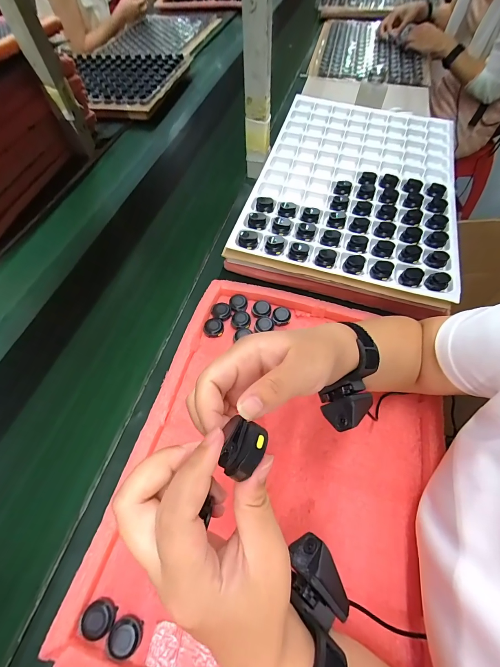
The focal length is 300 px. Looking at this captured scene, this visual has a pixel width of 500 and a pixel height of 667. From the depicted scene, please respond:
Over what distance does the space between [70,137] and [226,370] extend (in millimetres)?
811

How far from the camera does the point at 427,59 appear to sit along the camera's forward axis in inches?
35.22

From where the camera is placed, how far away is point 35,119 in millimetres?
646

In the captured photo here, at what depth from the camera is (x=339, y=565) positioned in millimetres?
317

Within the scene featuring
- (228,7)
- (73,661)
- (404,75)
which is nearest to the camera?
(73,661)

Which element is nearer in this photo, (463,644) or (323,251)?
(463,644)

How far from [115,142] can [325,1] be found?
949mm

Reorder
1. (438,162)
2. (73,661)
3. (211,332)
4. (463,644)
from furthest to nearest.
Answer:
(438,162)
(211,332)
(73,661)
(463,644)

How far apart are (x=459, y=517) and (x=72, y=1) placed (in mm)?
1885

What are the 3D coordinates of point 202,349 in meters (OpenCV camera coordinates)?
(-0.069, 0.024, 0.436)

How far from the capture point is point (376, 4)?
103.0 cm

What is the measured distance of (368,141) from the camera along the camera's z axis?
2.031 feet

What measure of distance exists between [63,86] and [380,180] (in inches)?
26.91

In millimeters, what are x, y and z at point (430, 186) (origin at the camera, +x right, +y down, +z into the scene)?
(333, -271, 547)

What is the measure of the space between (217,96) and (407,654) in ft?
3.883

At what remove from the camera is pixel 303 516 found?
34.0 cm

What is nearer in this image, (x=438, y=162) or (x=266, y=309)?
(x=266, y=309)

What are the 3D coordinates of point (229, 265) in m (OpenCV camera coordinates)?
(-0.035, -0.118, 0.513)

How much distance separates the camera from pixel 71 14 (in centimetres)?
115.5

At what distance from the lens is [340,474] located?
14.26 inches

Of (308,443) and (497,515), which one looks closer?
(497,515)

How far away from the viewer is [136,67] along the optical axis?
0.921 metres

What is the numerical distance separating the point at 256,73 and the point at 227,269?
0.341 m
